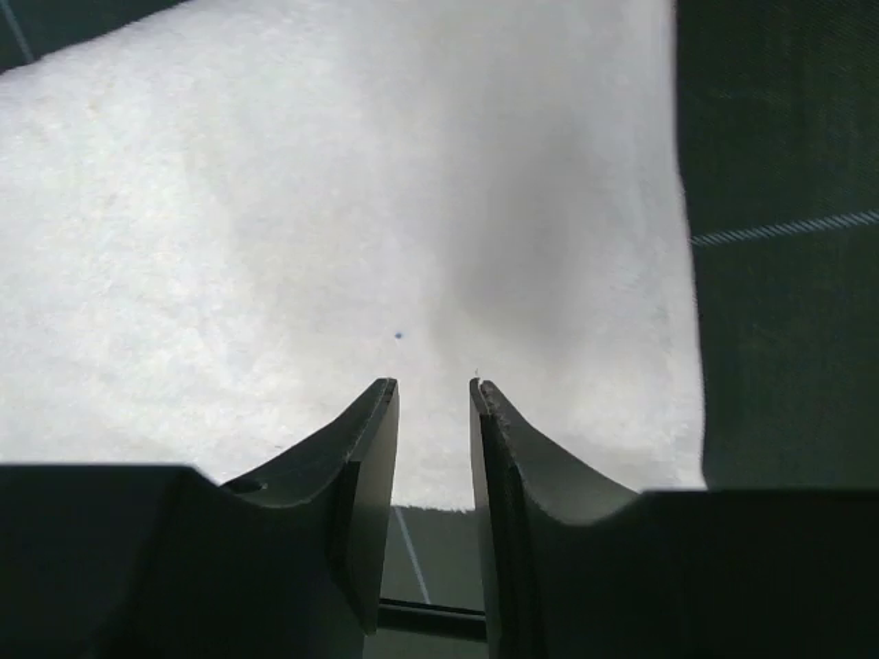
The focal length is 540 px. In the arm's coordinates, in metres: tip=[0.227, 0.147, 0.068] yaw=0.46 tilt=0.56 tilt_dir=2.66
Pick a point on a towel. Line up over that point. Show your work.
Towel: pixel (276, 205)
Going straight down, the gripper lands at: (491, 313)
Error right in the picture ≈ -0.090 m
Error up in the picture ≈ 0.033 m
Picture right, in the arm's axes = (cos(yaw), sin(yaw)) = (cos(0.46), sin(0.46)) = (0.896, 0.444)
Picture up, in the arm's axes = (-sin(yaw), cos(yaw)) = (-0.444, 0.896)
Move = error right * picture right + error up * picture up = -0.090 * (0.896, 0.444) + 0.033 * (-0.444, 0.896) = (-0.095, -0.010) m
Goal = tip + move = (0.227, 0.147) + (-0.095, -0.010) = (0.132, 0.137) m
Length of the move = sqrt((-0.095)^2 + (-0.010)^2) = 0.096 m
Already lined up (within 0.02 m)? 0.096 >= 0.02, so no
